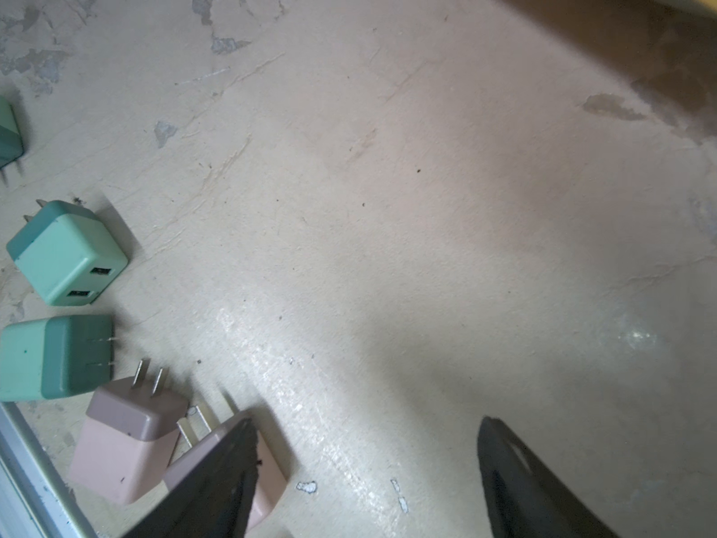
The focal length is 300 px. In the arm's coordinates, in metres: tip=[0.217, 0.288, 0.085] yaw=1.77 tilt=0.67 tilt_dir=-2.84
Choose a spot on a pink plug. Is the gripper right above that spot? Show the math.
Pink plug: at (270, 480)
Spot straight below the gripper: (381, 393)
Error right in the picture ≈ -0.057 m
Error up in the picture ≈ -0.040 m
Picture right, in the arm's axes = (cos(yaw), sin(yaw)) = (cos(1.77), sin(1.77)) = (-0.198, 0.980)
Picture up, in the arm's axes = (-sin(yaw), cos(yaw)) = (-0.980, -0.198)
Move = error right × picture right + error up × picture up = -0.057 × (-0.198, 0.980) + (-0.040) × (-0.980, -0.198) = (0.050, -0.048) m
New position = tip + move = (0.217, 0.288) + (0.050, -0.048) = (0.267, 0.240) m
Length of the move = √(0.050² + (-0.048)²) = 0.069 m
Lined up (within 0.02 m)? 0.069 ≥ 0.02, so no
